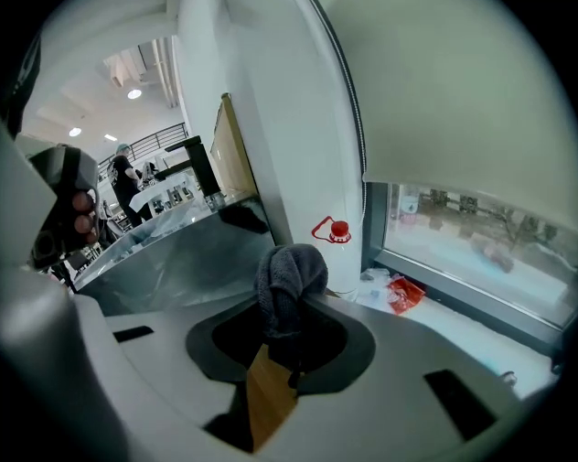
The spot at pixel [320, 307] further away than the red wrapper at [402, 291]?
no
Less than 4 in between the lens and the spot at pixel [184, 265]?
no
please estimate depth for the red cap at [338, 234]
approx. 9.8 in
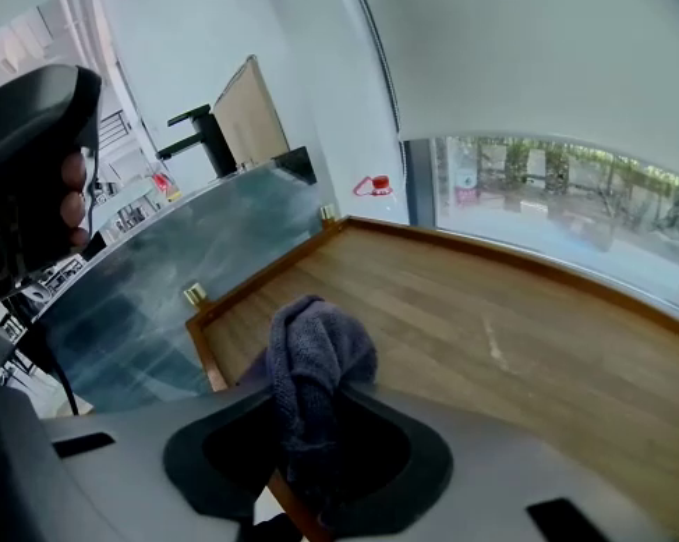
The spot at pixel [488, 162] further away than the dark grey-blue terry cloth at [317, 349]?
yes
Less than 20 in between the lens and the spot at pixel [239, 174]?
yes
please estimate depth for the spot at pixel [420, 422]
approx. 2.5 in
